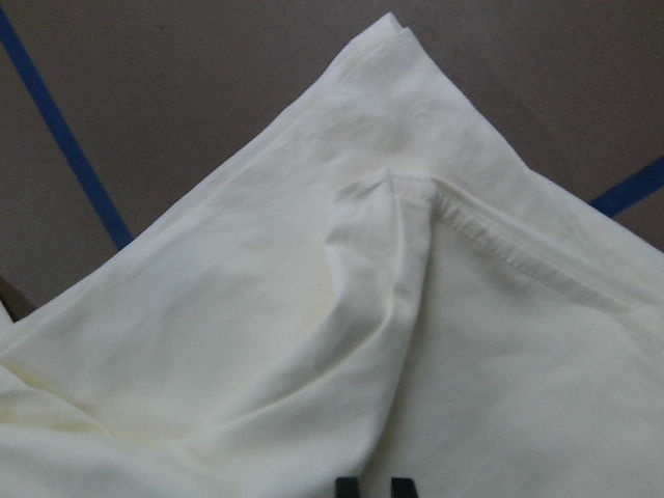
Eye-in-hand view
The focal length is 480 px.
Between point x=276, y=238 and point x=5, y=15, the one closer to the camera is point x=276, y=238.
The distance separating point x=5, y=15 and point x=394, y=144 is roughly 22.6 centimetres.
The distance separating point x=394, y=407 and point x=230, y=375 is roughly 7.2 centimetres.
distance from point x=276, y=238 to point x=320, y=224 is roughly 2.1 centimetres
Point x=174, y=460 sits 19.5 centimetres from the camera.
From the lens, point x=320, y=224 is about 20.7 centimetres away.
